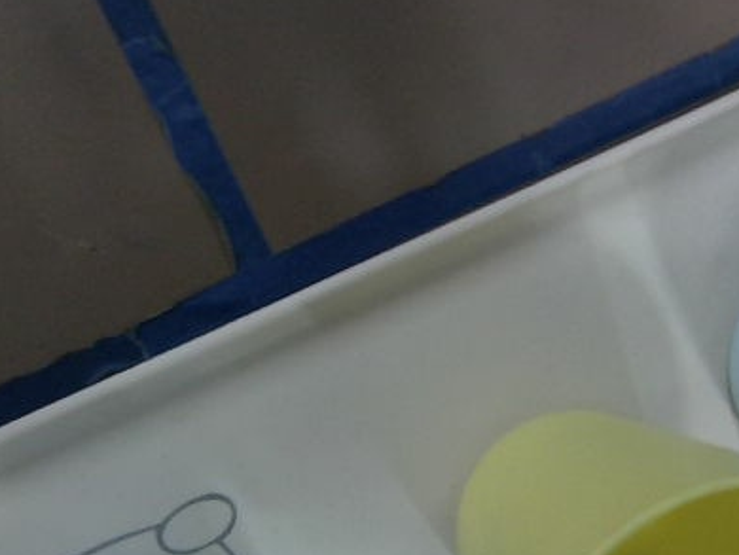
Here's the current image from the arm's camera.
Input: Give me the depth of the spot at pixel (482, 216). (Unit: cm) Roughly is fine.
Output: 21
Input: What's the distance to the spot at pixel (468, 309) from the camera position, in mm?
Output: 209
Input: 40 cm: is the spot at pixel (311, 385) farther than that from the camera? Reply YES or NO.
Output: NO
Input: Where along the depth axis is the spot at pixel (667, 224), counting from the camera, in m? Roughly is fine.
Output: 0.21
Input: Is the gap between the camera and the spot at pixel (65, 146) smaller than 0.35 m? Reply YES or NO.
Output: YES
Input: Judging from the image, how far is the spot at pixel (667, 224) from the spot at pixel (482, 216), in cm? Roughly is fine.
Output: 5
